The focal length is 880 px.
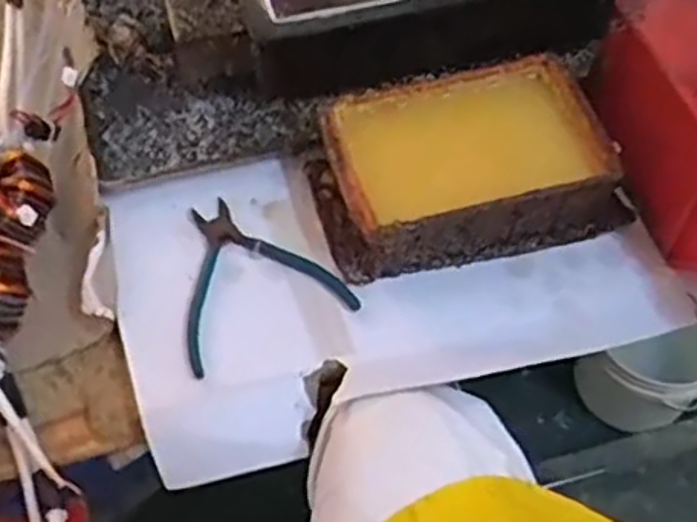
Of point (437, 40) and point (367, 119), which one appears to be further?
point (437, 40)

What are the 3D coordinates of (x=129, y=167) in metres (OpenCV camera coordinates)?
(-0.177, -0.076, 0.718)

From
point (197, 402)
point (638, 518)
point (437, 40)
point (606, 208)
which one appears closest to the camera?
point (197, 402)

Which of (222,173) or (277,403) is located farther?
(222,173)

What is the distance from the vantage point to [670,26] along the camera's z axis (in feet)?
2.079

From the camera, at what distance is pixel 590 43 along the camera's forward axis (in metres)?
0.781

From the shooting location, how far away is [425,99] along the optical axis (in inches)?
26.70

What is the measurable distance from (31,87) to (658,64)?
0.499 m

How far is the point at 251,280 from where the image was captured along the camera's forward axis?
0.663 metres

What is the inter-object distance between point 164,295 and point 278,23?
23.1cm

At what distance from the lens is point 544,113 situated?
0.682 meters

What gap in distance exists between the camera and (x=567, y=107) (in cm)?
67.8

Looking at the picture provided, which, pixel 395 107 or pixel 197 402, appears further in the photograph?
pixel 395 107

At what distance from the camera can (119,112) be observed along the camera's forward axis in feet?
2.466

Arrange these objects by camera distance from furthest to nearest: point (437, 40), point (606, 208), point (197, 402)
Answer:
point (437, 40), point (606, 208), point (197, 402)

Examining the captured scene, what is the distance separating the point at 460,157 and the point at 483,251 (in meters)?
0.075

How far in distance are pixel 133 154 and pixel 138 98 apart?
6.6cm

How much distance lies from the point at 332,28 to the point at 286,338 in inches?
9.74

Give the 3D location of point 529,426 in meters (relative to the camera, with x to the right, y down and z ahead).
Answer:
(0.298, 0.273, 1.447)

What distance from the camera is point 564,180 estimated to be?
0.660 m

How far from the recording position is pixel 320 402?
62.7 cm

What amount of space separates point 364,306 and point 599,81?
246 mm

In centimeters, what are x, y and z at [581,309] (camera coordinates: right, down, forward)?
(17.2, 3.6, 64.8)
